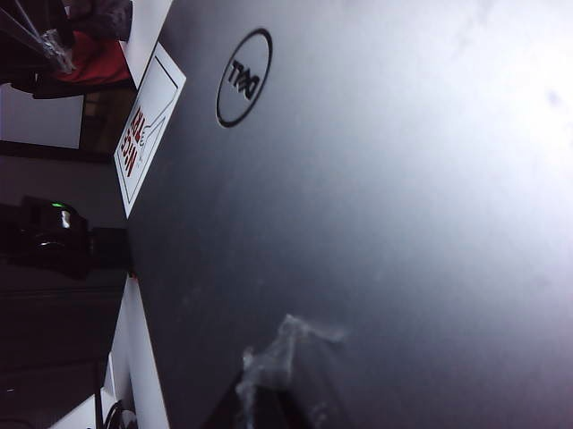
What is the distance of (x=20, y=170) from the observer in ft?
6.26

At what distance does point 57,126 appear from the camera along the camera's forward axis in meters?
2.00

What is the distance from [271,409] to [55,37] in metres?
0.27

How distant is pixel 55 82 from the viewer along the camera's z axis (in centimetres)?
136.9

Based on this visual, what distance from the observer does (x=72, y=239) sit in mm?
472

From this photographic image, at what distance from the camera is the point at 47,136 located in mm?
2014

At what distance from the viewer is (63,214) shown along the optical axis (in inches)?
19.37

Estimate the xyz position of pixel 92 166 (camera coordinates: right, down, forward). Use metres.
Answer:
(-1.104, -0.259, 2.270)

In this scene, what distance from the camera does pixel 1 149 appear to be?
1.88 meters

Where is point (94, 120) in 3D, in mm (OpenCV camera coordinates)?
(-1013, -479, 2103)

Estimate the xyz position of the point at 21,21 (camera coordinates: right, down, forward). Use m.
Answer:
(-0.169, -0.120, 0.253)

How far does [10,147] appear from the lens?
1917mm

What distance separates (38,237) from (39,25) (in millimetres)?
282

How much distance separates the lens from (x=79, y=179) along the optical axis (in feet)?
6.99
